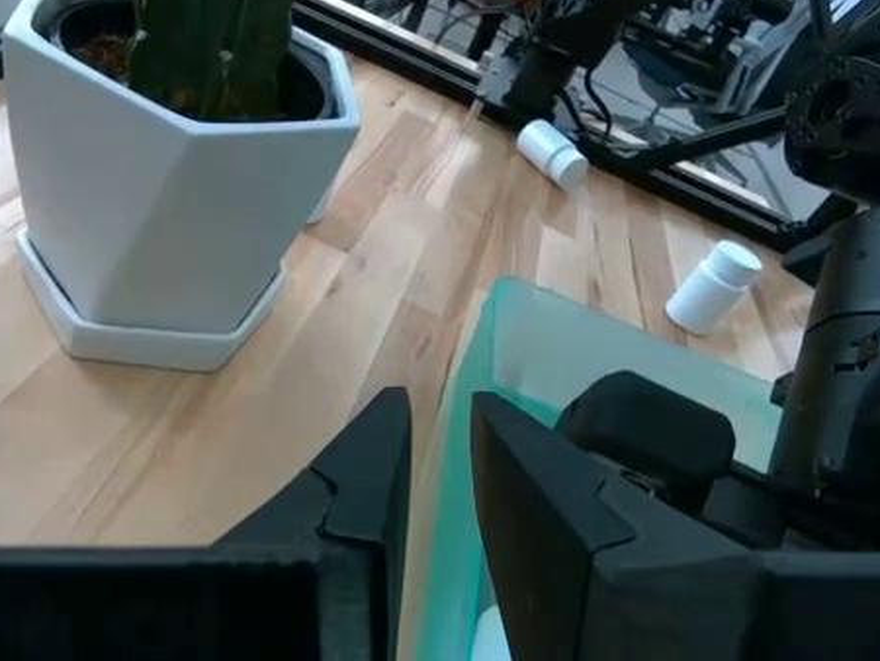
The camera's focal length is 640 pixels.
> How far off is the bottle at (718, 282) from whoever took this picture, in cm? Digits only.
47.6
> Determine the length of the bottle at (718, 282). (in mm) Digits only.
76
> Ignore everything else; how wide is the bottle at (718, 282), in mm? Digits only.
40
